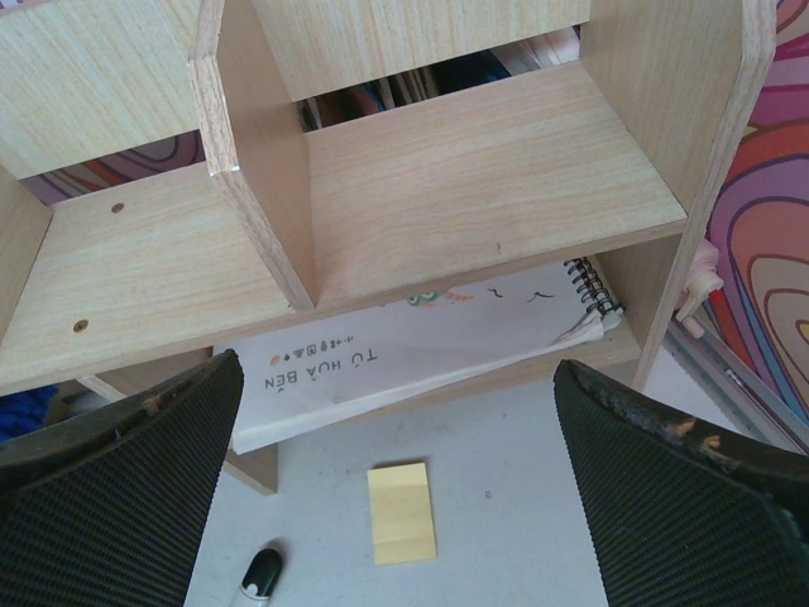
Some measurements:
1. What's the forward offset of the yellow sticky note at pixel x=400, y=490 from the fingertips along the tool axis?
That'd be 7.4 cm.
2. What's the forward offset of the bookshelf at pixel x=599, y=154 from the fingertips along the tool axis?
That'd be 15.1 cm.
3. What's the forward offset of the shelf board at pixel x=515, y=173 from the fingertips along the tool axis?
That'd be 14.7 cm.
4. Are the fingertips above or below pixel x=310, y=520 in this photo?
In the photo, the fingertips are above pixel x=310, y=520.
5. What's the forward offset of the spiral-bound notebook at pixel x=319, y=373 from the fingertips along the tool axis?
That'd be 10.9 cm.
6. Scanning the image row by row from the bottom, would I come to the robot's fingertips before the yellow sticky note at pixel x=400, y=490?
No.
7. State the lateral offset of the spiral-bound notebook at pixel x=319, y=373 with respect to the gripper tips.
Approximately 5.9 cm to the left.
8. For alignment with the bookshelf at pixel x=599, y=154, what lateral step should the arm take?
About 10.5 cm to the right.
